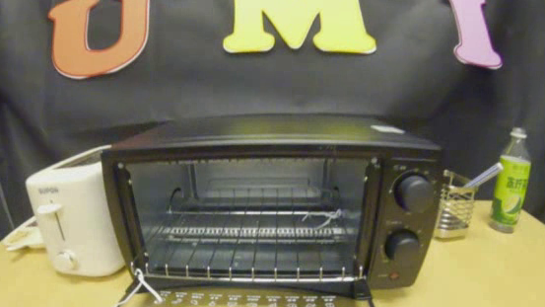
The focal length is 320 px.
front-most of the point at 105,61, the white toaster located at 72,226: the white toaster located at 72,226
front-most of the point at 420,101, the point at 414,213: the point at 414,213
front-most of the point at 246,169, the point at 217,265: the point at 217,265
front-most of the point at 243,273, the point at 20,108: the point at 243,273
